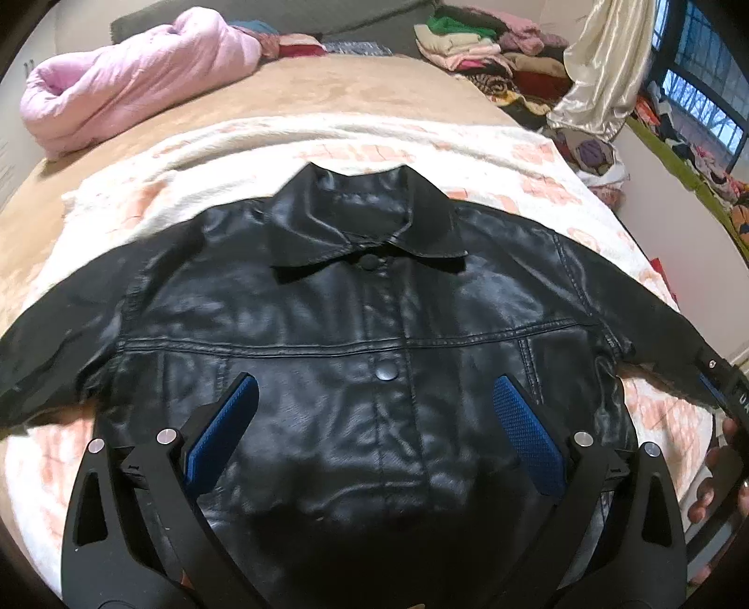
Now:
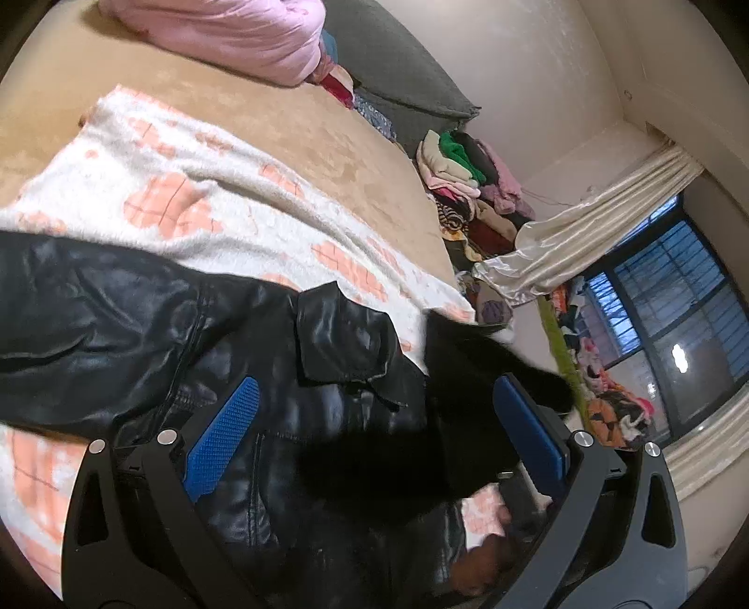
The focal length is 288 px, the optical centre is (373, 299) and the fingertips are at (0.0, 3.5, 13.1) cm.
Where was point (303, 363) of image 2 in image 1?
[280, 256]
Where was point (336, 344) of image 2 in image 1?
[325, 219]
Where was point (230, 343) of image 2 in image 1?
[185, 272]
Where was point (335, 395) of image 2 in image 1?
[339, 276]
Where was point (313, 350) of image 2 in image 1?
[292, 237]
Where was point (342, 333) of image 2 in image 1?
[334, 207]
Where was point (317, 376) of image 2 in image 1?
[302, 261]
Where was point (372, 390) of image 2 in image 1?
[405, 253]
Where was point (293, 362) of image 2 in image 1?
[269, 262]
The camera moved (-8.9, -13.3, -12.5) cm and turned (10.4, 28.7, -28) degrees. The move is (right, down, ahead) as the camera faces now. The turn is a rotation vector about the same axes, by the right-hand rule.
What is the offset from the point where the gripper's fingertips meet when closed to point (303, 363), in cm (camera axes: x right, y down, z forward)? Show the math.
Match in image 1: (280, 256)
Lens distortion: small
Without the rotation = (280, 256) rotated by (-10.4, -28.7, 28) degrees = (116, 210)
Shift in x = 116 − 303 = -187 px
Pixels from centre = 116 − 373 = -257 px
Depth = (focal length × move right − pixels from centre × move ahead) / shift = (288 × (-8.9) − (-257) × (-12.5)) / (-187) = (-2563.2 − 3212.5) / (-187) = -5775.7 / (-187) = 30.9 cm
Right of the camera ≈ -7.9 cm
Down from the camera ≈ 7.2 cm
From the fingertips = (right, down, depth) − fingertips = (-7.9, 7.2, 30.9) − (0.0, 3.5, 13.1) = (-7.9, 3.7, 17.8) cm
Between the fingers? no
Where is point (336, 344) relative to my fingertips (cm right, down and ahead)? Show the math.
Match in image 1: (325, 219)
Lens distortion: small
Without the rotation = (325, 219) rotated by (-10.4, -28.7, 28) degrees = (203, 209)
Shift in y = 209 − 344 = -135 px
Pixels from centre = 209 − 299 = -90 px
Depth = (focal length × move down − pixels from centre × move ahead) / shift = (288 × (-13.3) − (-90) × (-12.5)) / (-135) = (-3830.4 − 1125) / (-135) = -4955.4 / (-135) = 36.7 cm
Right of the camera = (x − centre x) × depth / focal length = (336 − 373) × 36.7 / 288 = -4.7 cm
Down from the camera = (y − centre y) × depth / focal length = (344 − 299) × 36.7 / 288 = 5.7 cm
From the fingertips = (right, down, depth) − fingertips = (-4.7, 5.7, 36.7) − (0.0, 3.5, 13.1) = (-4.7, 2.2, 23.6) cm
Between the fingers? no
